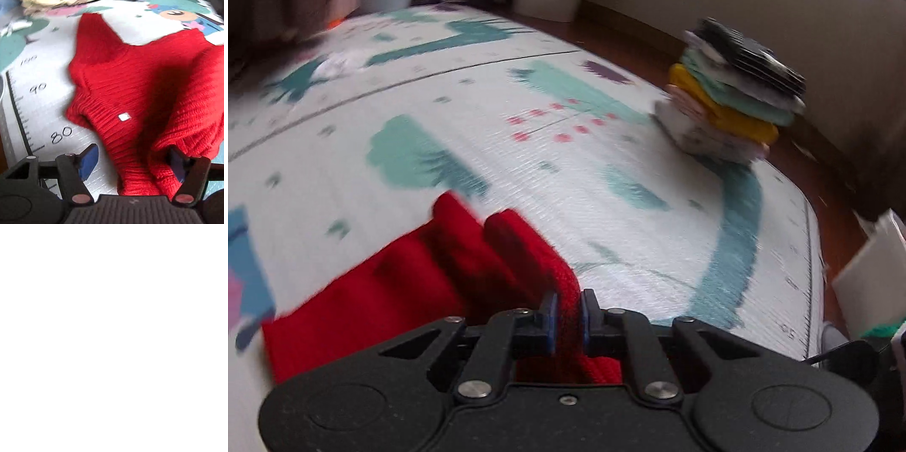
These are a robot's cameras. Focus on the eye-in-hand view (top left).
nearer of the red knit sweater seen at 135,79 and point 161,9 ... the red knit sweater seen at 135,79
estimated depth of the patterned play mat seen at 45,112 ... 23.5 centimeters
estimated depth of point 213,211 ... 4.4 centimeters
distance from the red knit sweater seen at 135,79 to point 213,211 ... 23.1 centimeters
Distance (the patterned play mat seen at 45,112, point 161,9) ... 52.4 centimeters
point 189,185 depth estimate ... 6.3 centimeters
